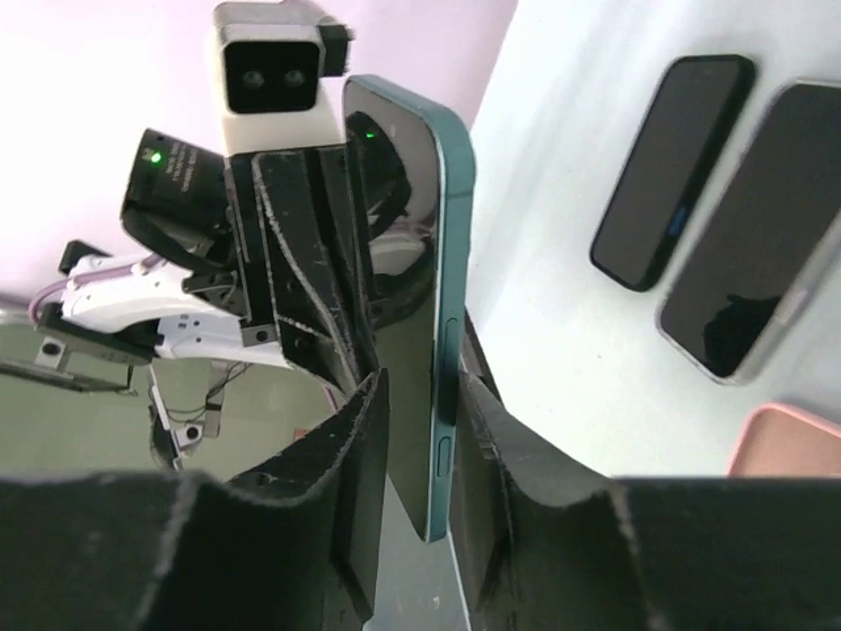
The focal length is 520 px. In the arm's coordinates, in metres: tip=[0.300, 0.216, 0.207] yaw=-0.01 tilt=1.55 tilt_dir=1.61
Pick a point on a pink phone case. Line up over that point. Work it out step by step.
Pink phone case: pixel (786, 441)
Going straight down, the gripper lands at: (422, 376)
Offset right in the picture ≈ -0.025 m (as if seen from straight overhead; perspective puts the point's pixel right of the landing spot)
Offset up in the picture ≈ 0.020 m (as if seen from straight overhead; perspective puts the point's pixel below the landing spot)
Picture right, in the arm's axes = (cos(yaw), sin(yaw)) = (cos(-0.01), sin(-0.01)) = (1.000, -0.010)
Picture up, in the arm's axes = (-sin(yaw), cos(yaw)) = (0.010, 1.000)
Move = offset right × picture right + offset up × picture up = -0.025 × (1.000, -0.010) + 0.020 × (0.010, 1.000) = (-0.025, 0.020) m
New position = tip + move = (0.300, 0.216) + (-0.025, 0.020) = (0.275, 0.236) m
Distance to move = √((-0.025)² + 0.020²) = 0.032 m
Already lined up (within 0.02 m)? 0.032 ≥ 0.02, so no
